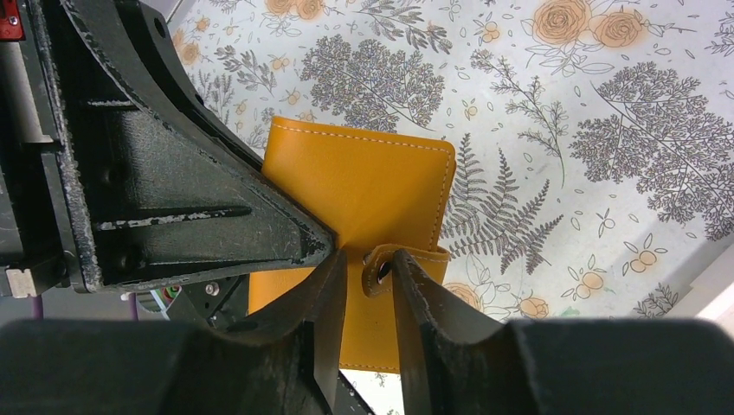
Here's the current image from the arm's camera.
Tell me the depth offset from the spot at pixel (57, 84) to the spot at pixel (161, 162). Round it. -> ~2cm
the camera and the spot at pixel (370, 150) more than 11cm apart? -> yep
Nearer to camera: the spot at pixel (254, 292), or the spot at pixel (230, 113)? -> the spot at pixel (254, 292)
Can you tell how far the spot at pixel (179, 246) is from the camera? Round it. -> ~14cm
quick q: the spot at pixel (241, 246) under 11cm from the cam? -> nope
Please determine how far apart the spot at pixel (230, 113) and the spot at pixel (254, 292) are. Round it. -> ~31cm
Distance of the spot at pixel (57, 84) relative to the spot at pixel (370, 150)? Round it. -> ~10cm
